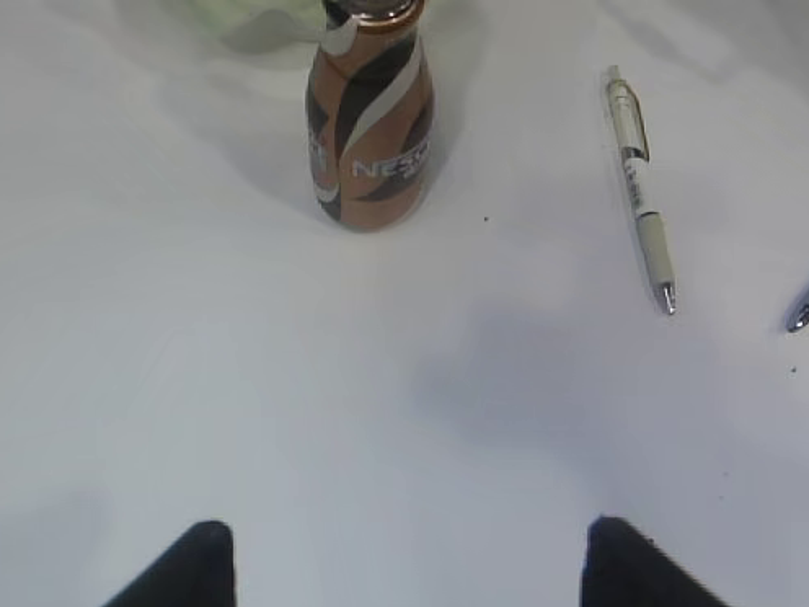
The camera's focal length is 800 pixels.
Should the TCP slide left or right to align with the white pen at x=627, y=113?
=> Right
Which horizontal and vertical shift centers the end effector on the brown Nescafe coffee bottle at x=369, y=97, in m?
=> 0.01 m to the left; 0.06 m up
At what distance from the camera does the brown Nescafe coffee bottle at x=369, y=97 appear, in m?
=> 0.31 m
By how much should the gripper move forward to bring its tips level with the white pen at x=627, y=113, in m?
=> 0.36 m
